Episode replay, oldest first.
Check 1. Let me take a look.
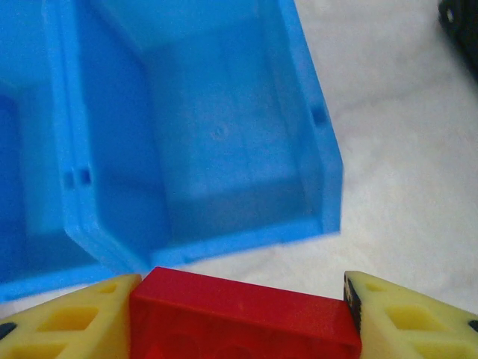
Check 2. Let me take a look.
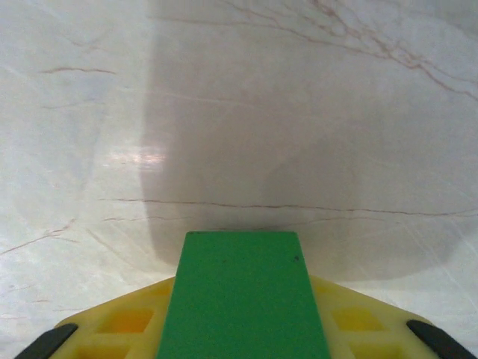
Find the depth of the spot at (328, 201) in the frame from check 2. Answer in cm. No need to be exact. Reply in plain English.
Close to 8 centimeters.
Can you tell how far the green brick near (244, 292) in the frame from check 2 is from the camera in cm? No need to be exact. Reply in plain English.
7 centimeters or so.
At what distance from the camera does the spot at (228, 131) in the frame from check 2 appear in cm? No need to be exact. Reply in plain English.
The depth is 8 centimeters.
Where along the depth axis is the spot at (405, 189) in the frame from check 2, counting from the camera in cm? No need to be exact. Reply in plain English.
8 centimeters, roughly.
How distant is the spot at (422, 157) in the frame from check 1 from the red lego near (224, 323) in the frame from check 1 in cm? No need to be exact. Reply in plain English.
I'd say 25 centimeters.
